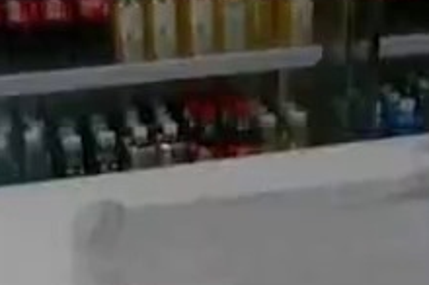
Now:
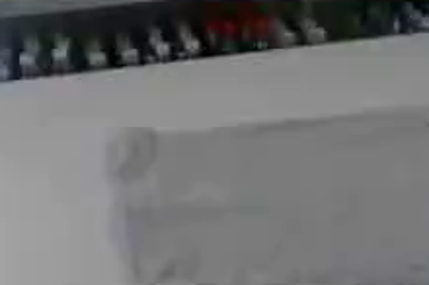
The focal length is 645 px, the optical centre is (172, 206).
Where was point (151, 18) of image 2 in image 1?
[127, 99]
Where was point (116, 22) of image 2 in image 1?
[91, 103]
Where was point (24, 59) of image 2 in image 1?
out of view
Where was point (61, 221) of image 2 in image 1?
out of view
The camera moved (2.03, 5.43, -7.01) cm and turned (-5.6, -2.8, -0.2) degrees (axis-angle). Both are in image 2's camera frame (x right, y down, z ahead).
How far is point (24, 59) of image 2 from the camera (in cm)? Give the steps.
Match in image 1: out of view, so can't triangulate
Depth by eye ≈ 137.0 cm
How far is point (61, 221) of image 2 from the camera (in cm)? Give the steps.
Match in image 1: out of view, so can't triangulate
Depth by eye ≈ 42.0 cm
